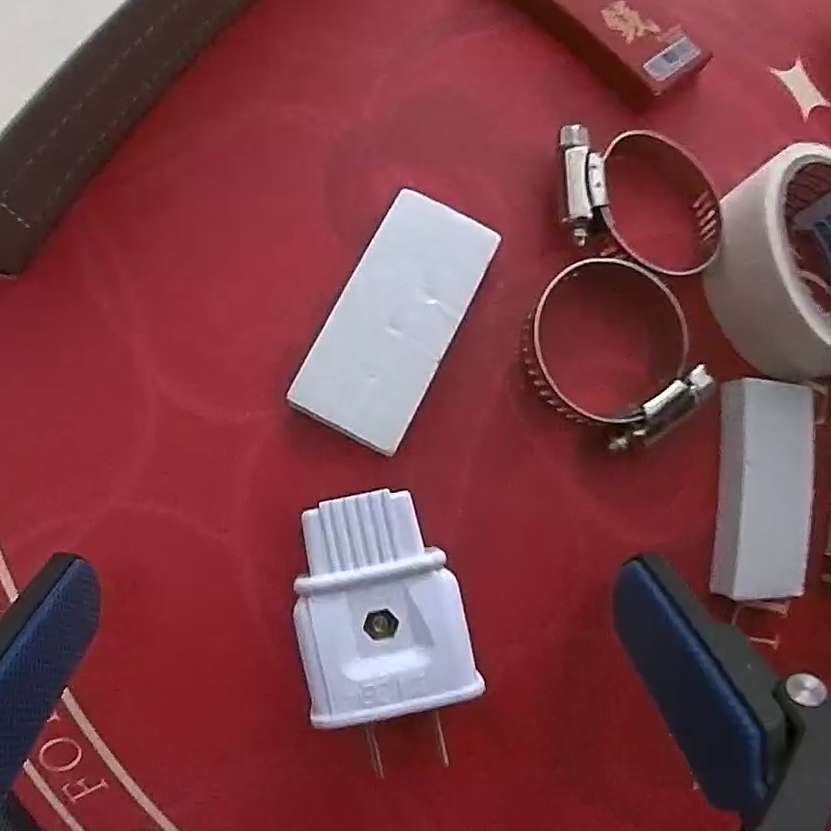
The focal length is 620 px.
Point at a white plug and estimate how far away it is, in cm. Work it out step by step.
Pixel: (379, 616)
Opposite edges: (295, 623), (458, 589)
Apparent span = sqrt((458 - 295)**2 + (623 - 589)**2) = 167 px
Actual span ~ 2.8 cm
Depth = focal length * actual span / apparent span = 620 * 2.8 / 167 = 10.4 cm
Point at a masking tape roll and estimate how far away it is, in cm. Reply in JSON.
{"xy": [818, 273], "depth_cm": 12.3}
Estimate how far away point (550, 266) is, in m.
0.129
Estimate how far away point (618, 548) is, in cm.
12.1
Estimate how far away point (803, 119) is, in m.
0.139
